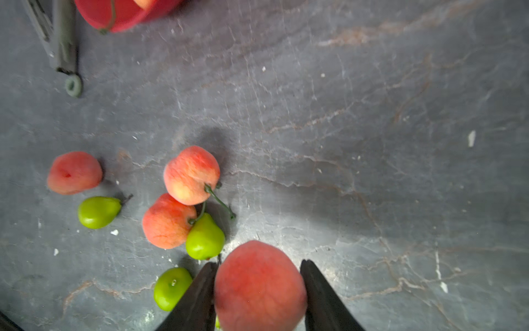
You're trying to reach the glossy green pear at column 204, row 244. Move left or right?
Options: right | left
left
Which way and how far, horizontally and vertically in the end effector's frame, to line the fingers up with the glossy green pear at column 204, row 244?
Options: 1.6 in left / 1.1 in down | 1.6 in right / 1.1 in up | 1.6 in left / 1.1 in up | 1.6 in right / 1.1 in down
1.6 in left / 1.1 in down
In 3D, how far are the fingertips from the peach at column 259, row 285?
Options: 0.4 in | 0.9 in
0.9 in
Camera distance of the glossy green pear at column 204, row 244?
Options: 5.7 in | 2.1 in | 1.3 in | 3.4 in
5.7 in
